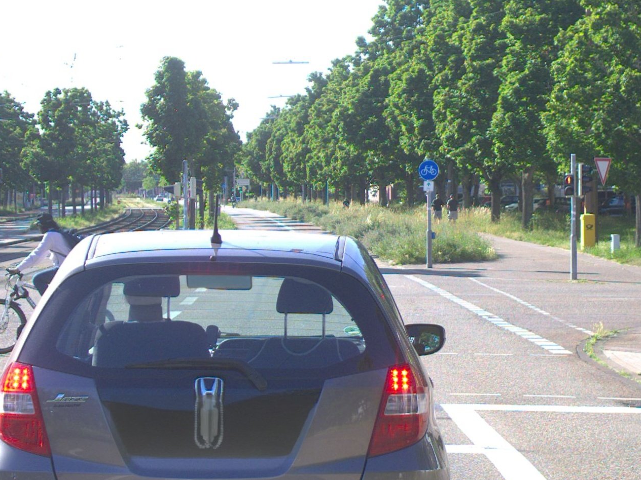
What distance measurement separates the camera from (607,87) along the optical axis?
5190cm

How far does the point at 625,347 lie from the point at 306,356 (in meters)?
16.4

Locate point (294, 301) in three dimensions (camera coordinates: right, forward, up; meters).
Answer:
(-0.11, 7.24, -0.26)

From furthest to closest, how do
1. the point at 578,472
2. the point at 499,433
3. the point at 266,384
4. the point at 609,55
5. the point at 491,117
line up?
the point at 491,117, the point at 609,55, the point at 499,433, the point at 578,472, the point at 266,384

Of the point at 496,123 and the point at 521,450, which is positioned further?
the point at 496,123

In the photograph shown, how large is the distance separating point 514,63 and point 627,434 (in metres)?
62.8

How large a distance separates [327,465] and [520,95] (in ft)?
201

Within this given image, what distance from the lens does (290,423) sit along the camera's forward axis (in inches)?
225

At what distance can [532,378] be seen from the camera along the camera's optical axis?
61.0 ft

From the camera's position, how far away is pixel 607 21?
174ft

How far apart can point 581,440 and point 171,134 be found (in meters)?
45.1

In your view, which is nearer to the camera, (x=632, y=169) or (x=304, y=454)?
(x=304, y=454)

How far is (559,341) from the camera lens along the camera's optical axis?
24161 millimetres

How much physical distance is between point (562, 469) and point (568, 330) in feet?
49.2

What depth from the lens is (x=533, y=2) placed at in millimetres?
67236

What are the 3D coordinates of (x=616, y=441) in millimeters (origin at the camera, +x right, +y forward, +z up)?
(2224, 13017, -1502)

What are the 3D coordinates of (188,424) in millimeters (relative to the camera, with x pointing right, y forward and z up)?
(-435, 5737, -607)

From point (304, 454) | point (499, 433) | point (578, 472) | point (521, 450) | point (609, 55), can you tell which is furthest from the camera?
point (609, 55)

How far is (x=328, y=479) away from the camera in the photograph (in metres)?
5.70

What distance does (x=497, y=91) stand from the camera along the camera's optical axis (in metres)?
75.4

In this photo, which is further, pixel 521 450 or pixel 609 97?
pixel 609 97

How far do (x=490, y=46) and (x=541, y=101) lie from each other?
11.4m

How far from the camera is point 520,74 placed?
69084mm
